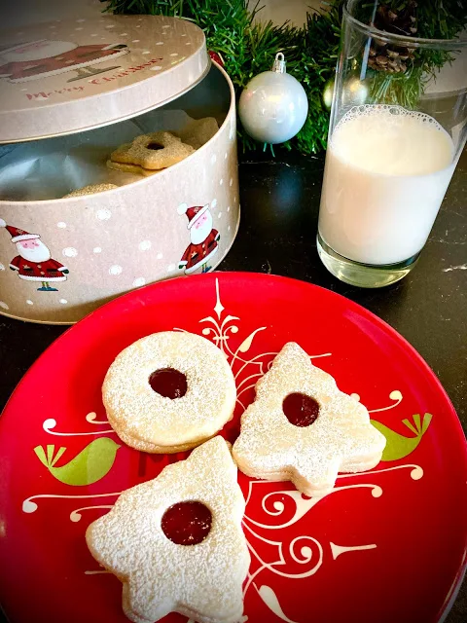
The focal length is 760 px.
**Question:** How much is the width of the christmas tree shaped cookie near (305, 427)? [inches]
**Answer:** 2.6 inches

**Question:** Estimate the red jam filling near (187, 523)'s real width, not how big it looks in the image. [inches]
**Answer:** 0.8 inches

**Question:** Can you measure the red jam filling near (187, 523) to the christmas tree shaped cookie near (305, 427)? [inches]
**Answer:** 2.9 inches

